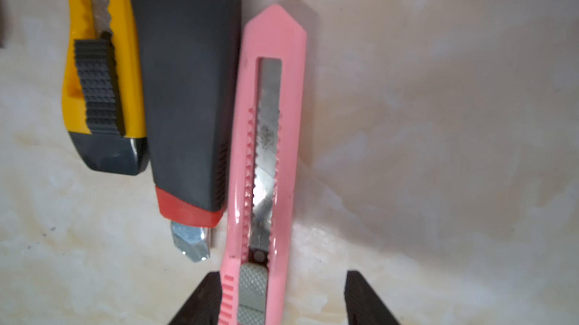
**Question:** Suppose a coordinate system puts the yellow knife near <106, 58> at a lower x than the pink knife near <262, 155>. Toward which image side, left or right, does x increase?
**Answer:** right

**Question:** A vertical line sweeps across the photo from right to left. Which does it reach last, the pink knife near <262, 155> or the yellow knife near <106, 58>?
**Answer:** the yellow knife

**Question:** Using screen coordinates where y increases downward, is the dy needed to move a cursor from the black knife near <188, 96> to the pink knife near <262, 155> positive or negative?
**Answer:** positive

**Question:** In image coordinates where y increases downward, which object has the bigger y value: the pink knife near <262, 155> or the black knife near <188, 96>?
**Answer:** the pink knife

